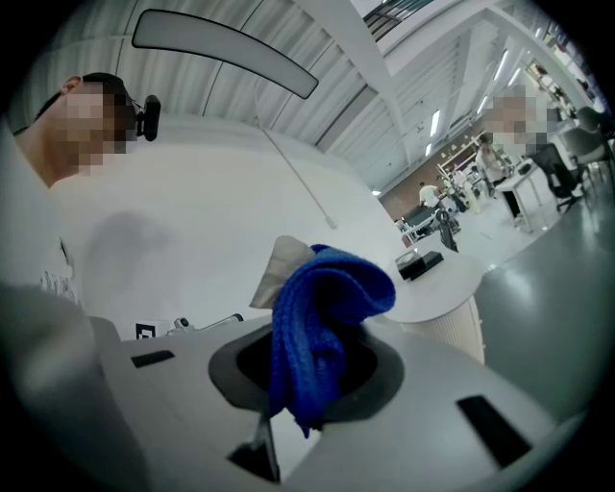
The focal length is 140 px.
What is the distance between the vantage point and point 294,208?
857mm

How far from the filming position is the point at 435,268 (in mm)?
661

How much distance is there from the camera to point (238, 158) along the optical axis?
31.01 inches

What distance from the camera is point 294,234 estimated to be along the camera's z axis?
0.741 metres

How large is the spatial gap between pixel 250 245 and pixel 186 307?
31.5 cm

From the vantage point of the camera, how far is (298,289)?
0.078m

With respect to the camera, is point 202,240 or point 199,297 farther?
point 202,240

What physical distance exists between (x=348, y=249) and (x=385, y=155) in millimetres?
3502

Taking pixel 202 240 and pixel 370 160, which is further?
pixel 370 160

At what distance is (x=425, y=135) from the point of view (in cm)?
272.6

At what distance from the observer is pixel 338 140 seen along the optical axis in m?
1.771

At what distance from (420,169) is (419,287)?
5666 mm

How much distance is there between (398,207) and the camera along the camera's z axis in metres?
5.130

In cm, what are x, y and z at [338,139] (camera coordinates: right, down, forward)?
(39.8, -141.7, 174.3)

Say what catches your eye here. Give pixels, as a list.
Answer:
- cloth [323,317]

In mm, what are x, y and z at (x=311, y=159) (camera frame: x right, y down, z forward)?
(23, -938, 1501)

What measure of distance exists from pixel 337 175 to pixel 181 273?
72.63 inches

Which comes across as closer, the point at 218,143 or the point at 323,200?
the point at 218,143
